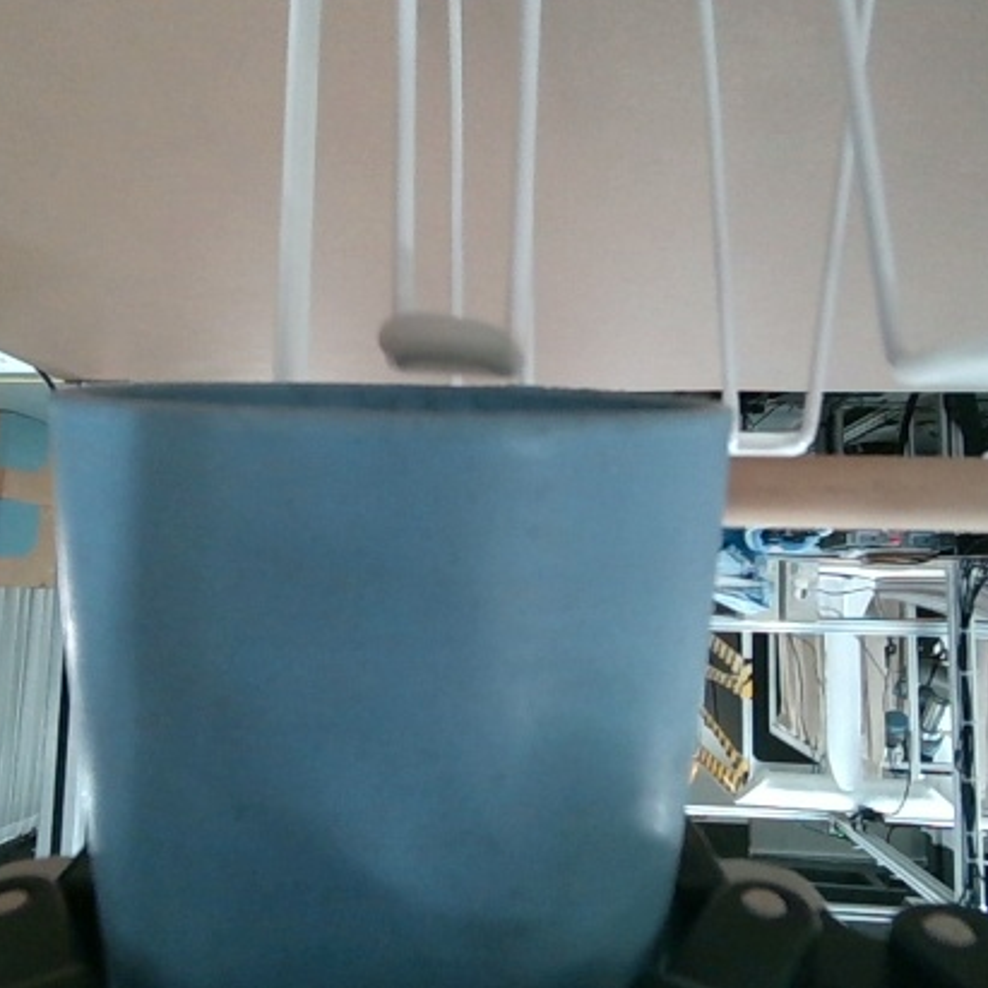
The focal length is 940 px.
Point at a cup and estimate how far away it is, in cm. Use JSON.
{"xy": [385, 710], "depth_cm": 8.3}
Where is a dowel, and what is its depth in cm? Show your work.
Pixel: (967, 494)
Endpoints: (978, 460), (978, 532)
Size in pixels = 532 − 460 = 72 px
Real size ≈ 1.3 cm
Distance from the camera = focal length × real size ÷ size in pixels = 940 × 1.3 ÷ 72 = 17.0 cm
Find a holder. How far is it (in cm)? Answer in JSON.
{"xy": [719, 181], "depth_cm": 40.7}
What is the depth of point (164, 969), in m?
0.093
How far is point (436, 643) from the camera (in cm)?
8.2
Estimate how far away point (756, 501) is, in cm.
17.1
